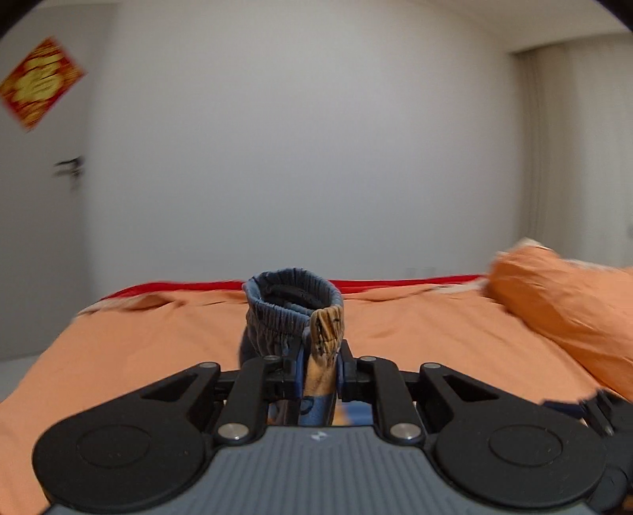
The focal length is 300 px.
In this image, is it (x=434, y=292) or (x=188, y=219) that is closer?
(x=434, y=292)

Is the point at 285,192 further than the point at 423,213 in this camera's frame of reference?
No

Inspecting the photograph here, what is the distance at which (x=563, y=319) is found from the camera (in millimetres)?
423

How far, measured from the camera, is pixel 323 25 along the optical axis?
1198mm

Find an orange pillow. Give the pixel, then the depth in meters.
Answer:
(565, 300), 0.428 meters

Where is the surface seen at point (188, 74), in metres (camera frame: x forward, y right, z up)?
(1.131, -0.661, 1.006)

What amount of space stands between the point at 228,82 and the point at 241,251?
883 mm

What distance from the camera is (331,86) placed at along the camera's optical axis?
133.0 centimetres

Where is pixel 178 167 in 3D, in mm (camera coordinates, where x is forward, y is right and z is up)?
(1268, -695, 523)

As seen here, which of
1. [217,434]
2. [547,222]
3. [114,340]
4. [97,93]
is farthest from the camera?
[547,222]

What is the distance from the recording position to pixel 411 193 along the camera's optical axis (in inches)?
63.32

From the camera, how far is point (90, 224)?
3.952ft

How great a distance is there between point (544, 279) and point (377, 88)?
137.6 cm

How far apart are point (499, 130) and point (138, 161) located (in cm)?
229.4

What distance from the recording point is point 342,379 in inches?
3.92

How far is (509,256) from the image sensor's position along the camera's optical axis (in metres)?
0.640

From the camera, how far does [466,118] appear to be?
1.562 meters

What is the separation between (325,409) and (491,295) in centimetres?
76.9
